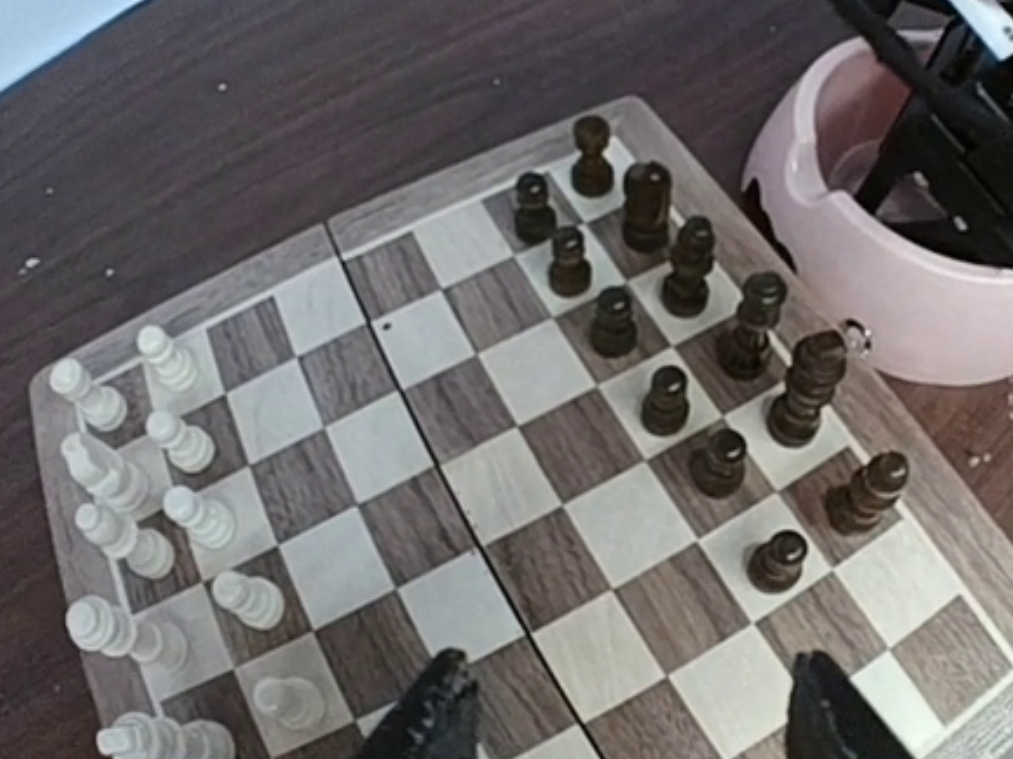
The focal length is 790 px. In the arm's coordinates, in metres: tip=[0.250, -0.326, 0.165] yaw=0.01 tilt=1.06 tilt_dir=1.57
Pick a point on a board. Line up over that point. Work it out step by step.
Board: pixel (442, 474)
Where the gripper would land: (624, 739)
Gap right in the picture ≈ -0.059 m
Gap up in the picture ≈ 0.080 m
Picture right, in the arm's axes = (cos(yaw), sin(yaw)) = (cos(0.01), sin(0.01)) = (1.000, 0.010)
Picture up, in the arm's axes = (-sin(yaw), cos(yaw)) = (-0.010, 1.000)
Move = gap right × picture right + gap up × picture up = -0.059 × (1.000, 0.010) + 0.080 × (-0.010, 1.000) = (-0.060, 0.079) m
New position = tip + move = (0.250, -0.326) + (-0.060, 0.079) = (0.190, -0.247) m
Distance to move = √((-0.060)² + 0.079²) = 0.099 m
Lined up already (within 0.02 m)? 0.099 ≥ 0.02, so no
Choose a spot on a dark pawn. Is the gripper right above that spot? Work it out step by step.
Dark pawn: pixel (857, 504)
Where the gripper would land: (624, 739)
Gap right in the picture ≈ 0.066 m
Gap up in the picture ≈ 0.063 m
Picture right, in the arm's axes = (cos(yaw), sin(yaw)) = (cos(0.01), sin(0.01)) = (1.000, 0.010)
Picture up, in the arm's axes = (-sin(yaw), cos(yaw)) = (-0.010, 1.000)
Move = gap right × picture right + gap up × picture up = 0.066 × (1.000, 0.010) + 0.063 × (-0.010, 1.000) = (0.065, 0.064) m
New position = tip + move = (0.250, -0.326) + (0.065, 0.064) = (0.315, -0.262) m
Distance to move = √(0.065² + 0.064²) = 0.091 m
Lined up (within 0.02 m)? 0.091 ≥ 0.02, so no
